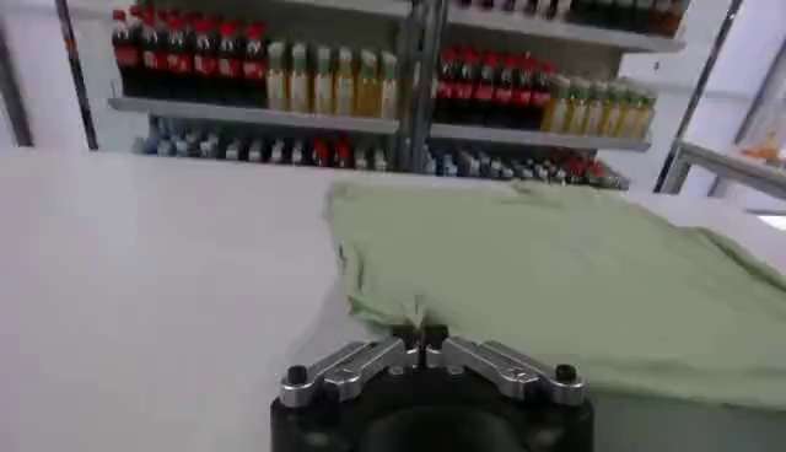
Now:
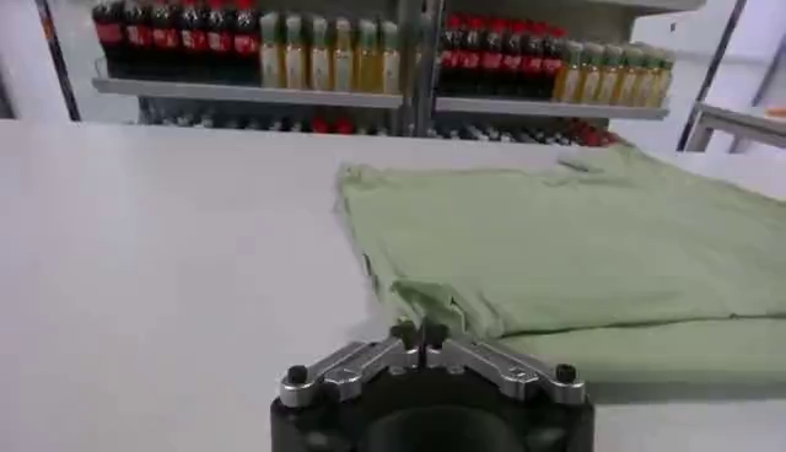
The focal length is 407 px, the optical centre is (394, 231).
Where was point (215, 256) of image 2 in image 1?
[225, 279]
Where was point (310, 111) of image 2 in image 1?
[310, 133]
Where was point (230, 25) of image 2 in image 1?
[239, 52]
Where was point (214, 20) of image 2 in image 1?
[225, 47]
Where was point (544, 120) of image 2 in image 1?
[533, 149]
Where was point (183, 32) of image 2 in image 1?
[196, 58]
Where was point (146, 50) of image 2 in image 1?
[160, 74]
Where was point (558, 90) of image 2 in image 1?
[546, 121]
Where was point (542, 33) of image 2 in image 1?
[532, 68]
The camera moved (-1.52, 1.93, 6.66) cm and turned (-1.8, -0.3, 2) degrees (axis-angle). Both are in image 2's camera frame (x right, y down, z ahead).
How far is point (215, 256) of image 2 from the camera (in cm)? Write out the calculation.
In image 1: (225, 279)
Lens distortion: small
With the camera's turn undone = (225, 279) rotated by (1.8, 0.3, -2) degrees = (230, 272)
Parallax in y = 272 - 256 = 16 px
Pixels from centre = 272 - 231 = 41 px
Depth = (focal length * move down - pixels from centre * move ahead) / parallax = (407 * 1.93 - 41 * 6.66) / 16 = (785.51 - 273.06) / 16 = 512.45 / 16 = 32.0 cm
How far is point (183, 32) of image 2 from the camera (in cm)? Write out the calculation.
In image 1: (196, 58)
Lens distortion: small
With the camera's turn undone = (196, 58) rotated by (1.8, 0.3, -2) degrees = (190, 50)
Parallax in y = 50 - 32 = 18 px
Pixels from centre = 50 - 231 = -181 px
Depth = (focal length * move down - pixels from centre * move ahead) / parallax = (407 * 1.93 - (-181) * 6.66) / 18 = (785.51 - (-1205.46)) / 18 = 1990.97 / 18 = 110.6 cm
